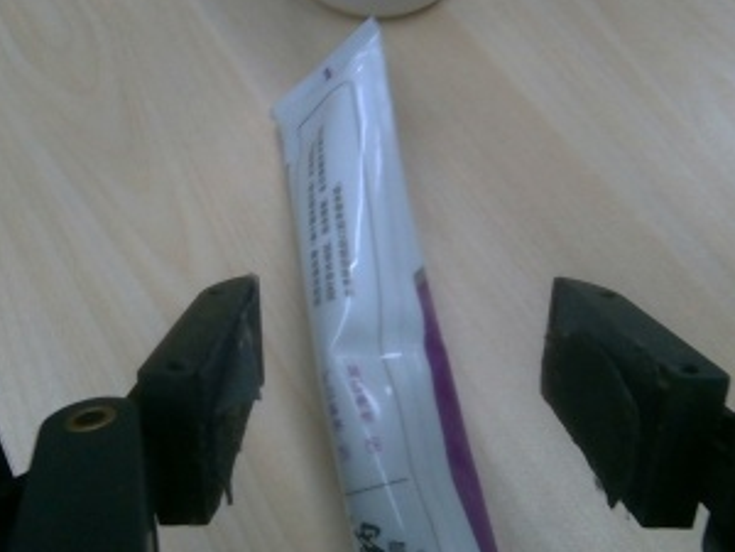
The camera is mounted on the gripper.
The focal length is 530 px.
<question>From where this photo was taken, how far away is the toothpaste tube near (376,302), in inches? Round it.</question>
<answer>It's 5 inches away.</answer>
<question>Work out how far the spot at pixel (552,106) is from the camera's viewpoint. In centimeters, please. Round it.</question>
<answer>Maybe 18 centimeters.</answer>
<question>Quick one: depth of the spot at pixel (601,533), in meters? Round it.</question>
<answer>Around 0.13 meters.</answer>
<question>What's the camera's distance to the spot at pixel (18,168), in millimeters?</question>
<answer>Maybe 165 millimeters.</answer>
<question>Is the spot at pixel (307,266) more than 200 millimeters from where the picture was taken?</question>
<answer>no</answer>
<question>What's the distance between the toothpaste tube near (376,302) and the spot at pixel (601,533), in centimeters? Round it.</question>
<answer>About 8 centimeters.</answer>
